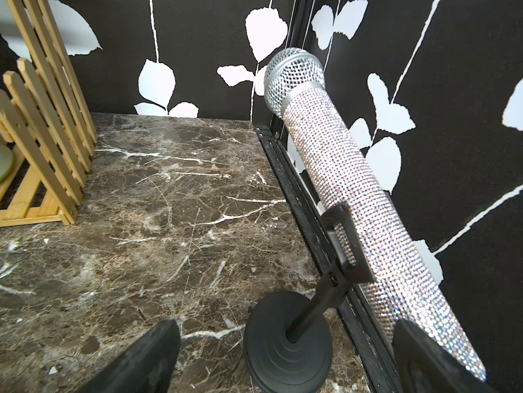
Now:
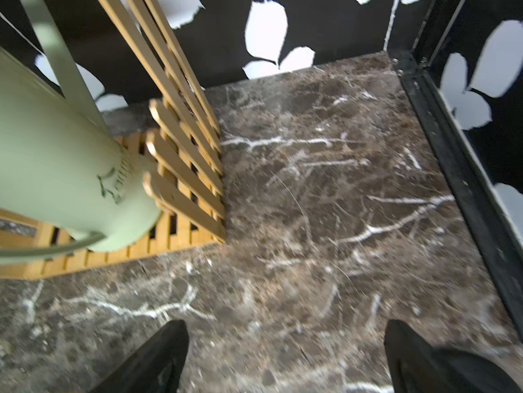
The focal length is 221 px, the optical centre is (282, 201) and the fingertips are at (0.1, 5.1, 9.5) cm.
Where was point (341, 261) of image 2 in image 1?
[196, 238]
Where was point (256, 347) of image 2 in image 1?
[84, 315]
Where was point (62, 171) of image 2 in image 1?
out of view
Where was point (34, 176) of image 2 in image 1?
out of view
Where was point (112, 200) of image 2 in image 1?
out of view
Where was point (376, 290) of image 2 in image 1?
[223, 258]
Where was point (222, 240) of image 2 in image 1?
[70, 219]
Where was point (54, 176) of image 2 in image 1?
out of view
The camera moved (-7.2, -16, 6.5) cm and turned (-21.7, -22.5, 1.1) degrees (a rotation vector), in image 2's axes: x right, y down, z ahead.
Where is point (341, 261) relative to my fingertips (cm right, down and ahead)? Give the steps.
Match in image 1: (196, 238)
Lens distortion: small
With the camera's turn undone = (196, 238) rotated by (21.7, 22.5, -1.1) degrees = (287, 153)
Shift in y = 153 − 261 = -108 px
Pixels from centre = 153 − 201 = -48 px
Depth = (focal length × move down − pixels from centre × move ahead) / shift = (221 × (-16) − (-48) × 6.5) / (-108) = (-3536 − (-312)) / (-108) = -3224 / (-108) = 29.9 cm
Right of the camera ≈ 8.0 cm
Down from the camera ≈ 7.4 cm
Offset = (right, down, depth) − fingertips = (8.0, 7.4, 29.9) − (0.1, 5.1, 9.5) = (7.9, 2.3, 20.4) cm
Would closing now pinch that exact spot? no
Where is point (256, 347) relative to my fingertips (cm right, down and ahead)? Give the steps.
Match in image 1: (84, 315)
Lens distortion: small
With the camera's turn undone = (84, 315) rotated by (21.7, 22.5, -1.1) degrees = (216, 212)
Shift in y = 212 − 347 = -135 px
Pixels from centre = 212 − 201 = 11 px
Depth = (focal length × move down − pixels from centre × move ahead) / shift = (221 × (-16) − 11 × 6.5) / (-135) = (-3536 − 71.5) / (-135) = -3607.5 / (-135) = 26.7 cm
Right of the camera ≈ -3.1 cm
Down from the camera ≈ 16.3 cm
Offset = (right, down, depth) − fingertips = (-3.1, 16.3, 26.7) − (0.1, 5.1, 9.5) = (-3.2, 11.2, 17.2) cm
Would closing now pinch that exact spot? no
